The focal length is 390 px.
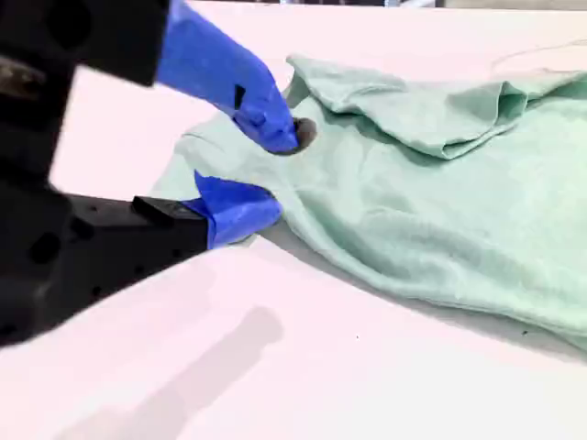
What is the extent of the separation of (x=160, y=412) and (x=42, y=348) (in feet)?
0.211

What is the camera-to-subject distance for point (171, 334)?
15.4cm

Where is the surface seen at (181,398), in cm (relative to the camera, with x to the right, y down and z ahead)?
(-4.3, 6.6, 13.0)

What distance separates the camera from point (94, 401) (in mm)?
133

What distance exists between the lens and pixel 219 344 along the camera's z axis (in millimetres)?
147

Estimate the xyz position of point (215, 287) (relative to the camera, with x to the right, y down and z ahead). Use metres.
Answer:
(-0.043, 0.036, 0.173)

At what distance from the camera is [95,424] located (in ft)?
0.413

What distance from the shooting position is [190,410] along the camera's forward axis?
0.413 feet

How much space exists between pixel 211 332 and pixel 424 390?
3.13 inches

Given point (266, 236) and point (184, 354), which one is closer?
point (184, 354)

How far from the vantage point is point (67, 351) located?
15.3cm

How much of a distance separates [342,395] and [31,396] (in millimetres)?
106

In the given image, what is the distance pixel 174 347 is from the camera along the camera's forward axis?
0.487 ft

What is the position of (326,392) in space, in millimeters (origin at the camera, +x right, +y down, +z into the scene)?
(4, 62, 125)

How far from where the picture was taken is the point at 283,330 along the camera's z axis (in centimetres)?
14.8

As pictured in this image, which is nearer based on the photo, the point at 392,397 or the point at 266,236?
the point at 392,397

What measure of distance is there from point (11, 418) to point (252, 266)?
0.321 feet

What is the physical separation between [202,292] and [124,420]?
5.7cm

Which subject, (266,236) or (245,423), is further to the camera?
(266,236)

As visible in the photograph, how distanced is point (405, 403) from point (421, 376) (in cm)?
1.1

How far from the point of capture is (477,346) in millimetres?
133
